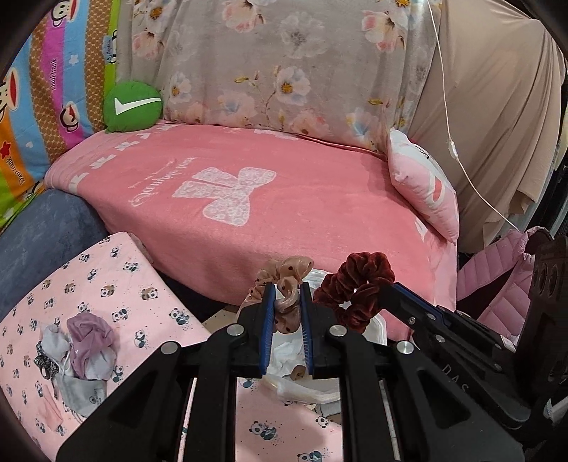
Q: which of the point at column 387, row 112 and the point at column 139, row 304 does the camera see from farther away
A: point at column 387, row 112
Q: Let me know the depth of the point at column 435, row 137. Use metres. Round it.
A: 0.71
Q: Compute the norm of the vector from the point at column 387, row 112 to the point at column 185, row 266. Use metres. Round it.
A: 0.90
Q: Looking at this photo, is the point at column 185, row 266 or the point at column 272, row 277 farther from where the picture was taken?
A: point at column 185, row 266
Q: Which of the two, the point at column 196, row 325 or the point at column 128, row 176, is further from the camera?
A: point at column 128, row 176
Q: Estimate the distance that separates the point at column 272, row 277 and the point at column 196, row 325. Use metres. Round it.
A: 0.26
